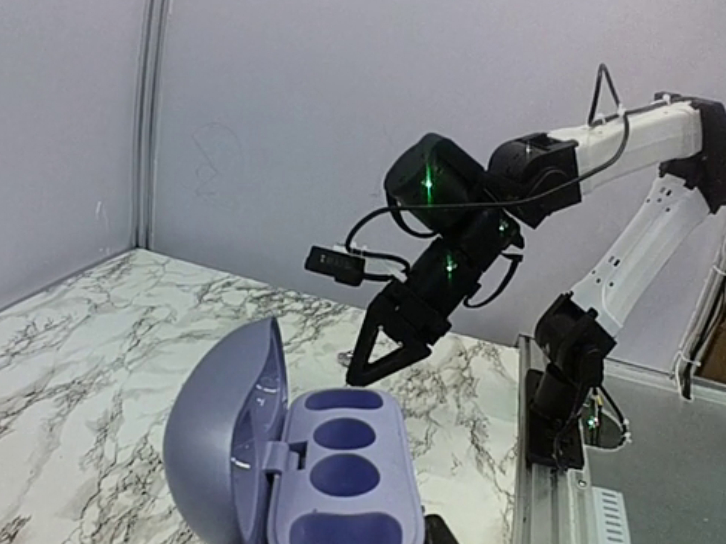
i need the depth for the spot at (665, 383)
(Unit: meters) 0.705 meters
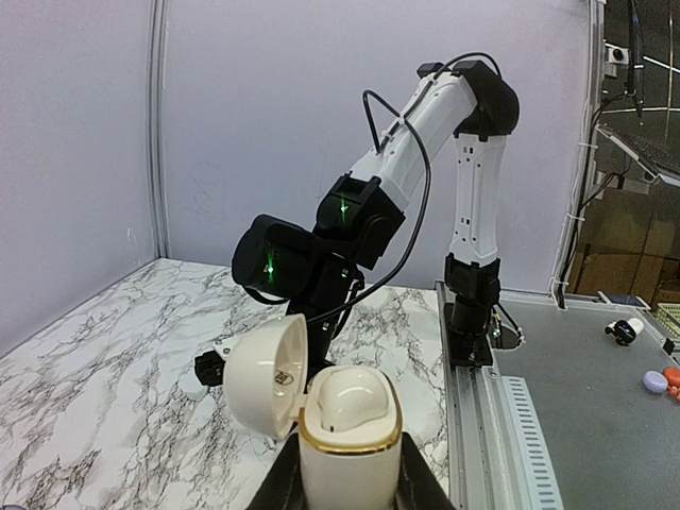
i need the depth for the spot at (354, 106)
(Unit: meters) 0.709 meters
